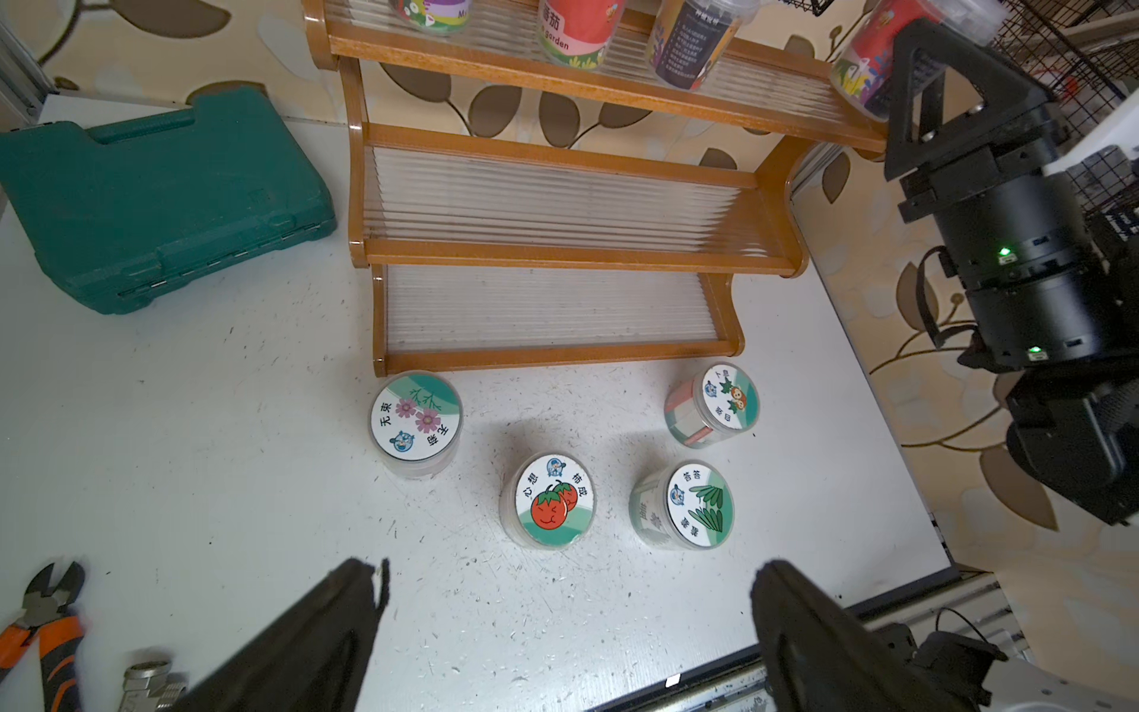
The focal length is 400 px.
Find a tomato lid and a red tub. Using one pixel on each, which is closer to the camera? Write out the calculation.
Tomato lid: at (553, 500), depth ≈ 36.6 cm
Red tub: at (576, 34), depth ≈ 26.8 cm
Comparison: 26.8 < 36.6
Answer: red tub
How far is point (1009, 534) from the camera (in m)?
0.58
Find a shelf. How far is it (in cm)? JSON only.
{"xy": [555, 254], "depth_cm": 37.7}
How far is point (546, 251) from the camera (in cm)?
37.6
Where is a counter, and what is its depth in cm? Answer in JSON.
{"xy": [215, 432], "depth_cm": 38.4}
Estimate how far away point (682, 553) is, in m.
0.47
